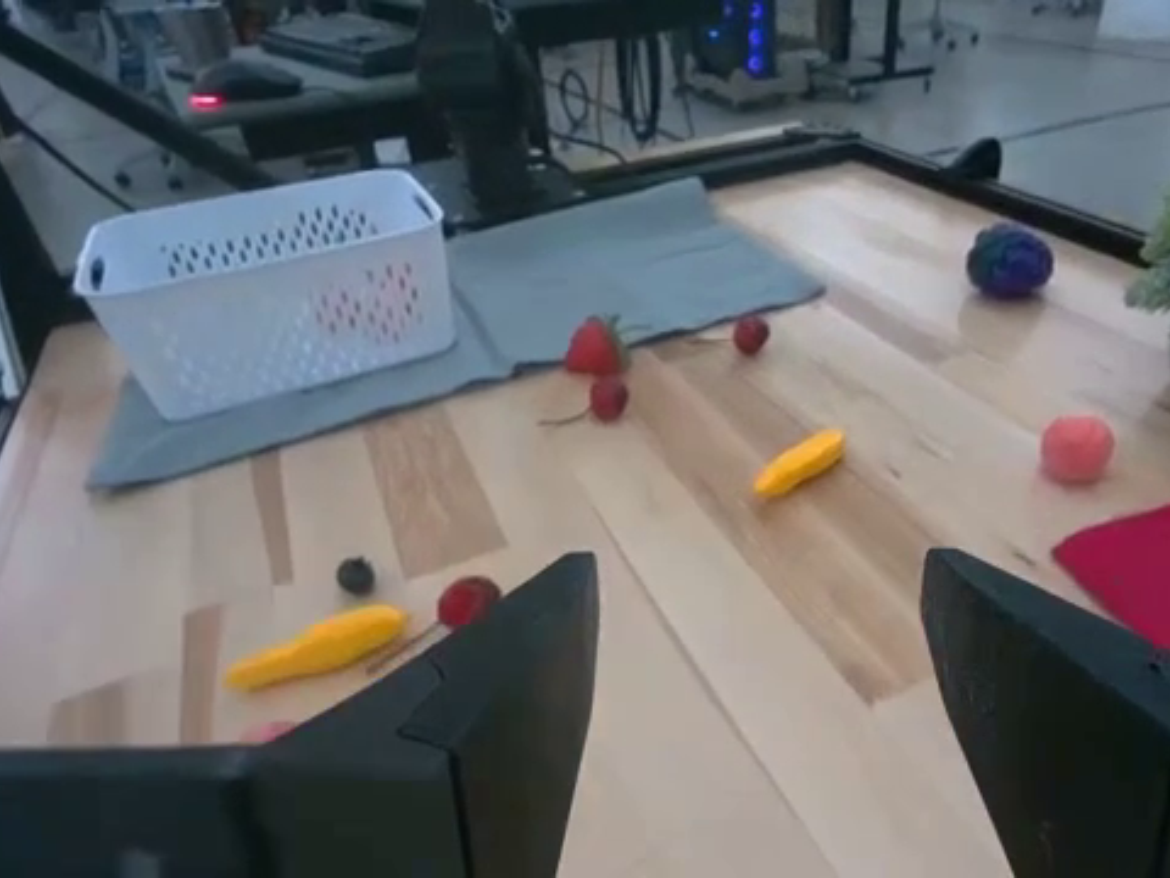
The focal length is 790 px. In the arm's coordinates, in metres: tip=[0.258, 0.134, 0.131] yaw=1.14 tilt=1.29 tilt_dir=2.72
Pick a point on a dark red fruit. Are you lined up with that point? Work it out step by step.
Dark red fruit: pixel (751, 330)
Where the gripper would land if it went straight down: below the picture
Gap right in the picture ≈ 0.025 m
Gap up in the picture ≈ 0.354 m
Picture right, in the arm's axes = (cos(yaw), sin(yaw)) = (cos(1.14), sin(1.14)) = (0.418, 0.909)
Picture up, in the arm's axes = (-sin(yaw), cos(yaw)) = (-0.909, 0.418)
Move = gap right * picture right + gap up * picture up = 0.025 * (0.418, 0.909) + 0.354 * (-0.909, 0.418) = (-0.311, 0.171) m
New position = tip + move = (0.258, 0.134) + (-0.311, 0.171) = (-0.053, 0.305) m
Distance to move = sqrt((-0.311)^2 + 0.171^2) = 0.355 m
Lined up (within 0.02 m)? 0.355 >= 0.02, so no
